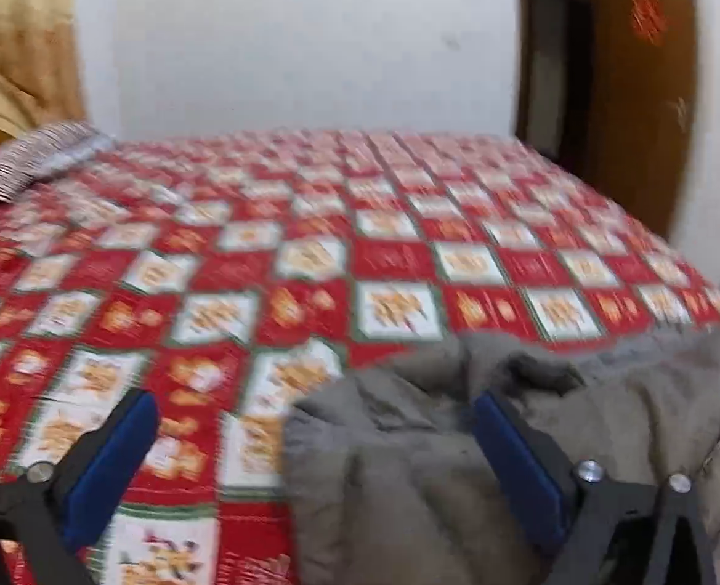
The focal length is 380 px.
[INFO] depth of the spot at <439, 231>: 0.52 meters
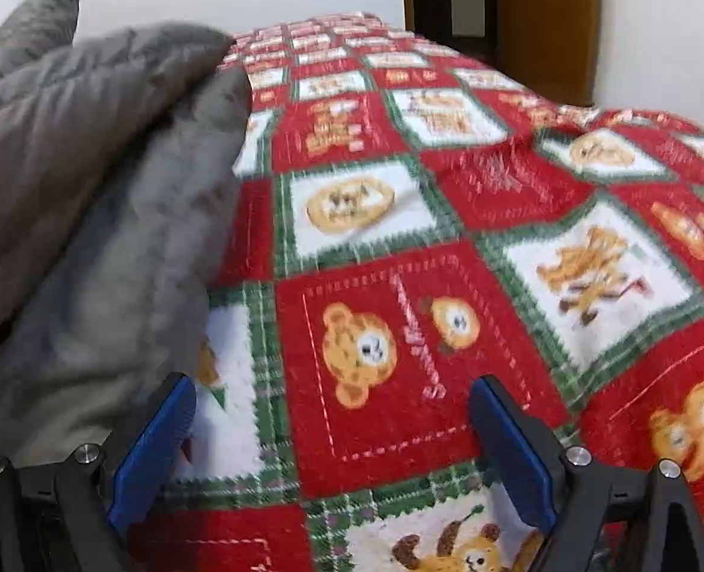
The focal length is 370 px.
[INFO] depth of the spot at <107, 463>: 0.06 meters
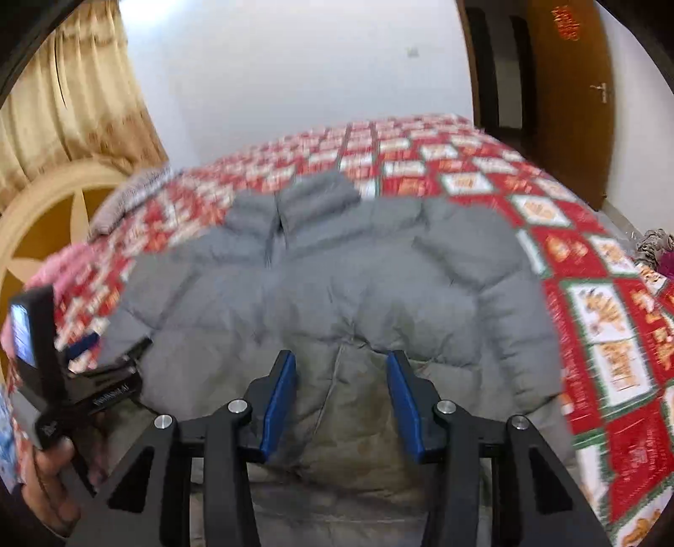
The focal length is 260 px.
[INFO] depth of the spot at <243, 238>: 0.32 meters
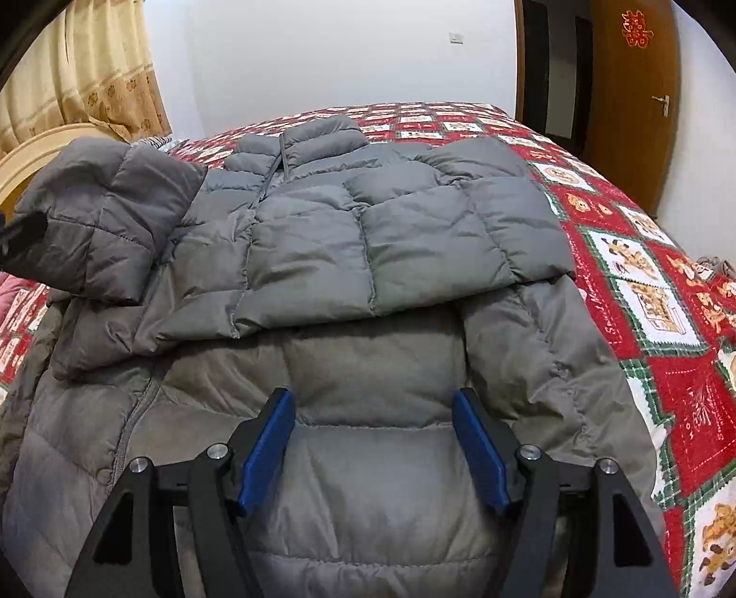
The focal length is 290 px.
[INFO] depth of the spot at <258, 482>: 0.06 meters
